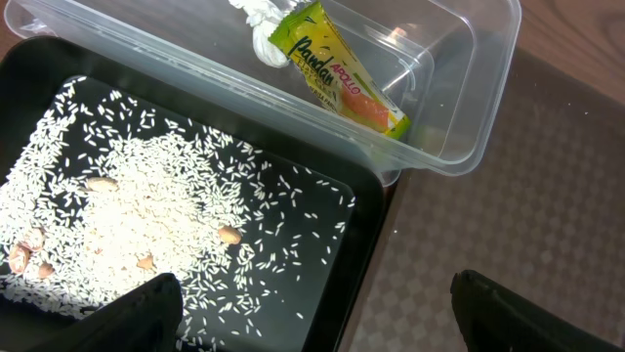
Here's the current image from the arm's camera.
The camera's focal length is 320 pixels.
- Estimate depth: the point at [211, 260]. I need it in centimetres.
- The camera is 24.8 cm from the point at [211, 260].
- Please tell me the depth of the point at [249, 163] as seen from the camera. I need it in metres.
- Close to 0.261 m.
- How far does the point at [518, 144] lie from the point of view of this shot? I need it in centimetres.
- The camera is 31.6 cm from the point at [518, 144].
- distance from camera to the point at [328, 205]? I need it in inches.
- Somewhere near 10.7 in.
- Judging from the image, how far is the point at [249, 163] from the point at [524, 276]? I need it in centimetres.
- 28.1 cm or so.
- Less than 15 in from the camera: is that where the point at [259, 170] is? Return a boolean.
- True
